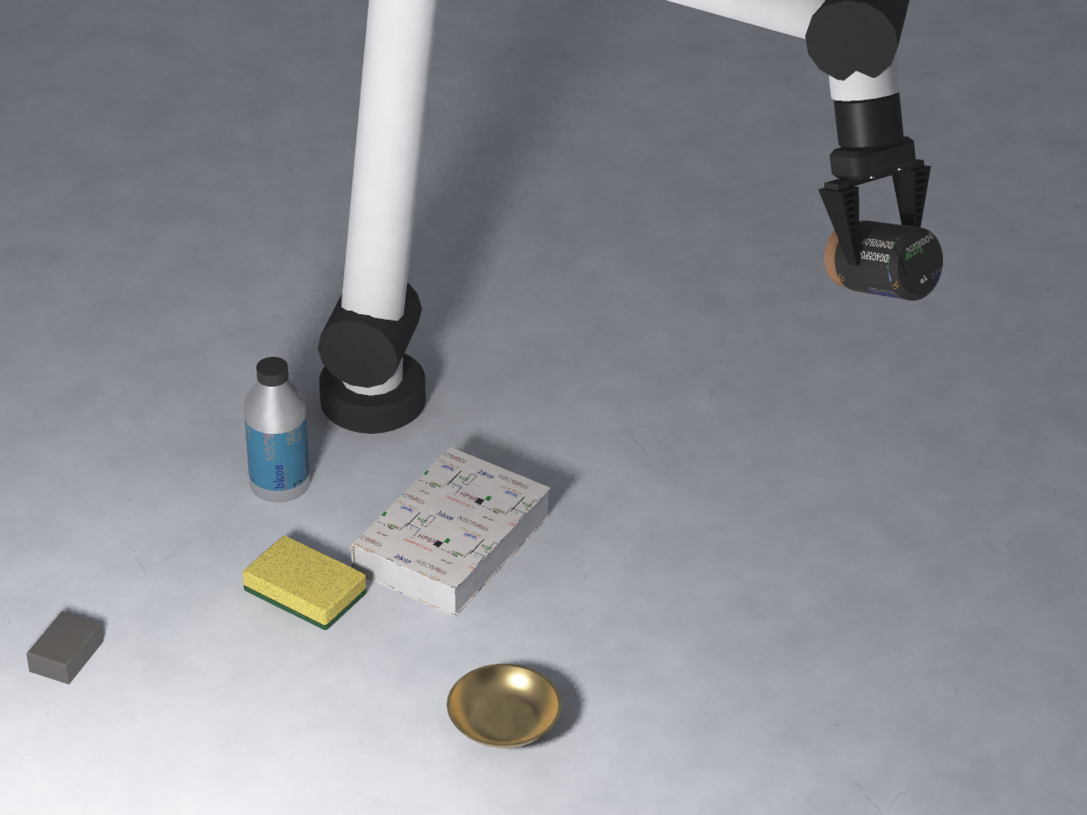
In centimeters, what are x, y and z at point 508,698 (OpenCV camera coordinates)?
(-3.1, 26.2, 224.4)

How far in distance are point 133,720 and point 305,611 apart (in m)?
0.19

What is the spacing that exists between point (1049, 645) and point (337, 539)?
26.83 inches

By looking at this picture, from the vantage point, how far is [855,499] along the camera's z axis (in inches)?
97.29

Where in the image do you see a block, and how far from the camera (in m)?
[64, 647], 2.256 m

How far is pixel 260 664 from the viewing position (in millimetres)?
2279

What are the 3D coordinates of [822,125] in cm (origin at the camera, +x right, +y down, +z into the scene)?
(33.6, -34.0, 301.0)

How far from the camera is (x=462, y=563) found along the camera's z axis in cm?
233.7

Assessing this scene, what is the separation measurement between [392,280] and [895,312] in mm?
595

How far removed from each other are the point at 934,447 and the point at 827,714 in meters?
0.40

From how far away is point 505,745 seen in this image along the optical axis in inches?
85.52

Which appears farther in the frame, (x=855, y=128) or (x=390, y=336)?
(x=390, y=336)

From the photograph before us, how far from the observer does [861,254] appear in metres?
2.30

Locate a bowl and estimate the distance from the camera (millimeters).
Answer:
(504, 705), 2237 millimeters

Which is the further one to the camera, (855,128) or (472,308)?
(472,308)

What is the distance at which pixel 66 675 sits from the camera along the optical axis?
2247 millimetres

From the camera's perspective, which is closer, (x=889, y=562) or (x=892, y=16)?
(x=892, y=16)

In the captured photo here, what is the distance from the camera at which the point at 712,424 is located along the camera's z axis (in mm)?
2560

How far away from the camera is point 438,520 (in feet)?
7.82
